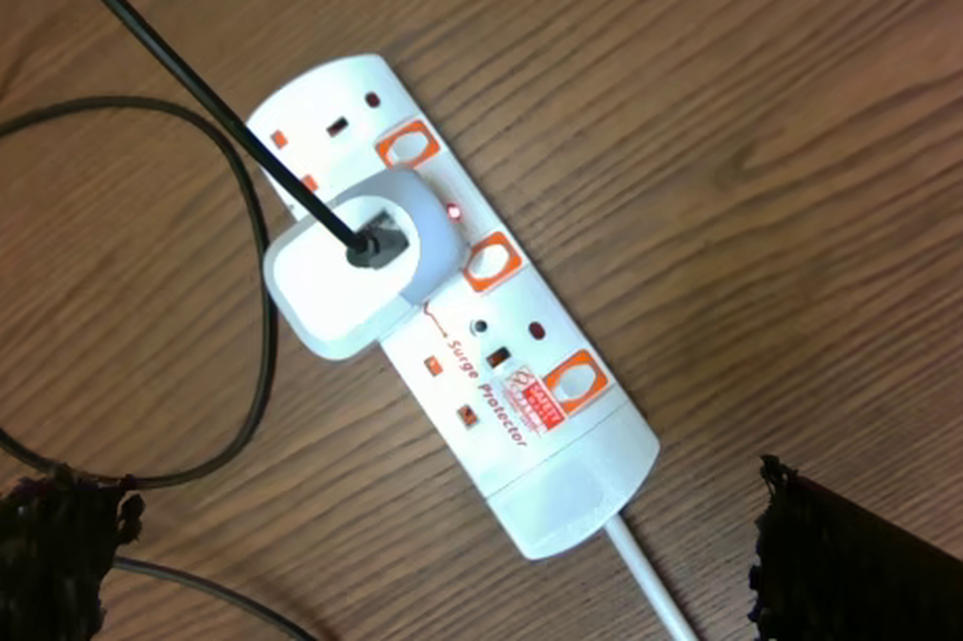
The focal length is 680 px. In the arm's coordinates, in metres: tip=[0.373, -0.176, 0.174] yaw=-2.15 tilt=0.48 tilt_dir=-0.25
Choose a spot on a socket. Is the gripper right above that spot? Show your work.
Socket: at (498, 374)
Where the gripper would land: (512, 366)
Gap right in the picture ≈ -0.005 m
Gap up in the picture ≈ -0.003 m
Picture right, in the arm's axes = (cos(yaw), sin(yaw)) = (cos(-2.15), sin(-2.15)) = (-0.547, -0.837)
Picture up, in the arm's axes = (-sin(yaw), cos(yaw)) = (0.837, -0.547)
Move = gap right × picture right + gap up × picture up = -0.005 × (-0.547, -0.837) + (-0.003) × (0.837, -0.547) = (0.000, 0.006) m
Target = tip + move = (0.373, -0.176) + (0.000, 0.006) = (0.373, -0.170) m
Distance to move = √(0.000² + 0.006²) = 0.006 m
Lined up (within 0.02 m)? 0.006 < 0.02, so yes
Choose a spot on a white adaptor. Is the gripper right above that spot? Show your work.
White adaptor: at (347, 280)
Where the gripper would land: (512, 366)
Gap right in the picture ≈ -0.054 m
Gap up in the picture ≈ 0.031 m
Picture right, in the arm's axes = (cos(yaw), sin(yaw)) = (cos(-2.15), sin(-2.15)) = (-0.547, -0.837)
Picture up, in the arm's axes = (-sin(yaw), cos(yaw)) = (0.837, -0.547)
Move = gap right × picture right + gap up × picture up = -0.054 × (-0.547, -0.837) + 0.031 × (0.837, -0.547) = (0.055, 0.028) m
Target = tip + move = (0.373, -0.176) + (0.055, 0.028) = (0.428, -0.148) m
Distance to move = √(0.055² + 0.028²) = 0.062 m
Lined up (within 0.02 m)? 0.062 ≥ 0.02, so no
